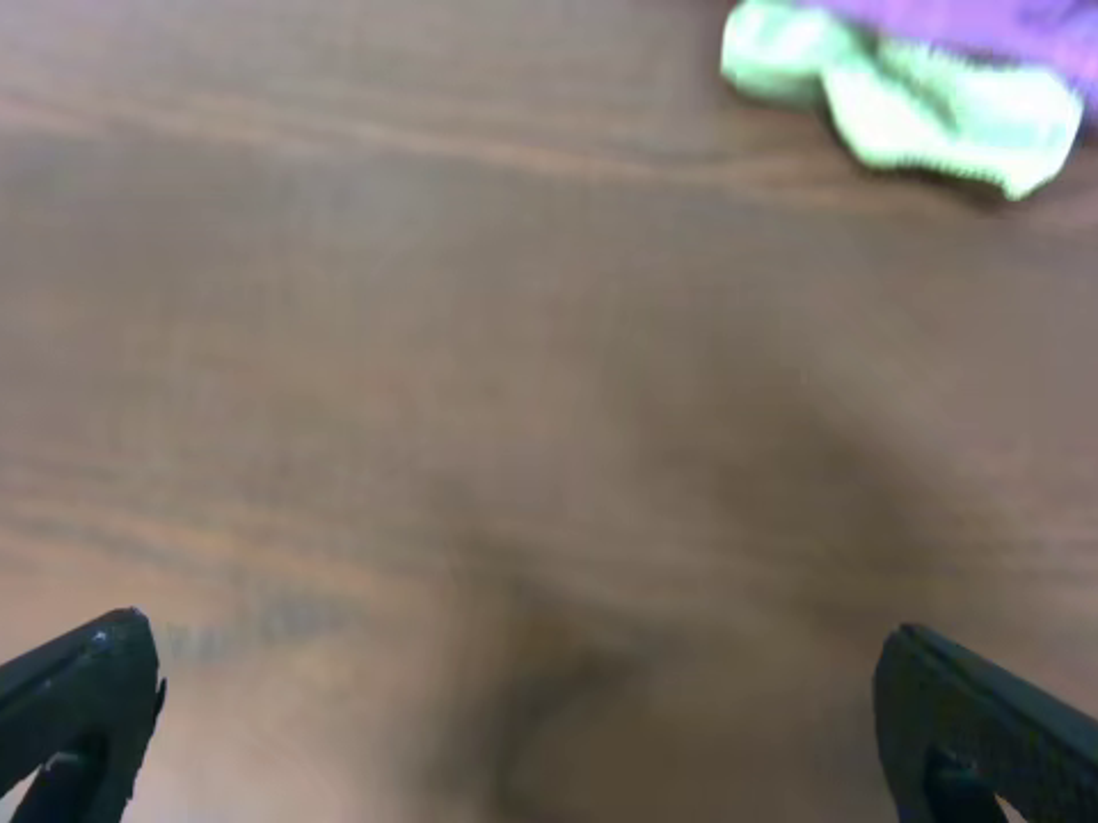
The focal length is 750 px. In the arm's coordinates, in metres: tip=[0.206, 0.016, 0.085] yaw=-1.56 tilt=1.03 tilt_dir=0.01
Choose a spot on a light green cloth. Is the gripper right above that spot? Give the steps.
Light green cloth: at (952, 115)
Where the gripper would land: (508, 788)
Error right in the picture: about 0.165 m
Error up in the picture: about 0.224 m
Picture right, in the arm's axes = (cos(yaw), sin(yaw)) = (cos(-1.56), sin(-1.56)) = (0.011, -1.000)
Picture up, in the arm's axes = (-sin(yaw), cos(yaw)) = (1.000, 0.011)
Move = error right * picture right + error up * picture up = 0.165 * (0.011, -1.000) + 0.224 * (1.000, 0.011) = (0.226, -0.163) m
Target = tip + move = (0.206, 0.016) + (0.226, -0.163) = (0.432, -0.147) m
Distance to move = sqrt(0.226^2 + (-0.163)^2) = 0.279 m
Lined up (within 0.02 m)? 0.279 >= 0.02, so no
